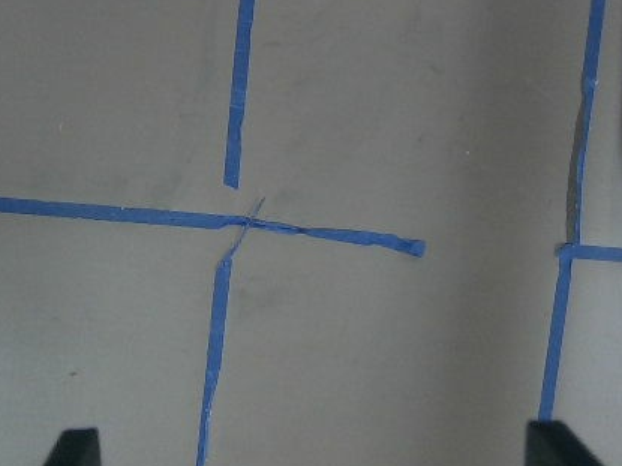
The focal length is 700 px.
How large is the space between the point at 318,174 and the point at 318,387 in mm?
145

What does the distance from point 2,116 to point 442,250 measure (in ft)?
0.993

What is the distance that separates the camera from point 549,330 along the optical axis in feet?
1.651

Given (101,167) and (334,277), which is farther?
(334,277)

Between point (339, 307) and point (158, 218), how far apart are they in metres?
0.136

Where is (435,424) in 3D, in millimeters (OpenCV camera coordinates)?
(86, 133, 501)

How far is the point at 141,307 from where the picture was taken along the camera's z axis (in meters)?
0.456

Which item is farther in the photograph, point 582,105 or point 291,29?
point 582,105

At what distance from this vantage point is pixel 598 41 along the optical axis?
47.8cm

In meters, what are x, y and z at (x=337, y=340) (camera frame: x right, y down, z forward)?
(0.018, 0.073, 0.481)

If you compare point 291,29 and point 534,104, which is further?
point 534,104

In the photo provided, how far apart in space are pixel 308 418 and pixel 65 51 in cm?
29.2

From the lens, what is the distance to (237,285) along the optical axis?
18.27 inches

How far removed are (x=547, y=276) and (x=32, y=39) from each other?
378mm

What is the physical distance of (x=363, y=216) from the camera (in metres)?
0.471

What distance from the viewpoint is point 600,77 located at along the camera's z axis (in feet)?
1.580

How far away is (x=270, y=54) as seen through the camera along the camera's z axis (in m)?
0.445

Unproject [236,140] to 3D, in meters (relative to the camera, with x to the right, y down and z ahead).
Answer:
(-0.049, -0.061, 0.450)

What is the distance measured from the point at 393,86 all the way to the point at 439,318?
161 mm

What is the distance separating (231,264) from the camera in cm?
46.2

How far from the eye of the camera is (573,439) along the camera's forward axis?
14.1 cm
